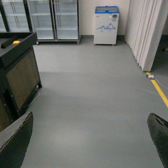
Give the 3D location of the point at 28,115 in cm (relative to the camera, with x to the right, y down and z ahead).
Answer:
(-3.6, 2.1, 8.9)

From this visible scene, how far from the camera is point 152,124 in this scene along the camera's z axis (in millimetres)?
96

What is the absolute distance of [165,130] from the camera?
0.272ft

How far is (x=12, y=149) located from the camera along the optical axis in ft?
0.236

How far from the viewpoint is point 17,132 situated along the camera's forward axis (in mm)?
76

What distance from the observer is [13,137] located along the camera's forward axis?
71mm

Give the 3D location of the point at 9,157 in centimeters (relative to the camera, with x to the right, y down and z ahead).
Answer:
(-3.9, 3.8, 7.0)

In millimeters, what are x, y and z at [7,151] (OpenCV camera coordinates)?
(-38, 34, 68)

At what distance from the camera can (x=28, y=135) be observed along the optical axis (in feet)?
0.293

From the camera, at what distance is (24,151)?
3.32 inches

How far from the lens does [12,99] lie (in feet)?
3.502

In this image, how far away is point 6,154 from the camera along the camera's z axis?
0.219 ft
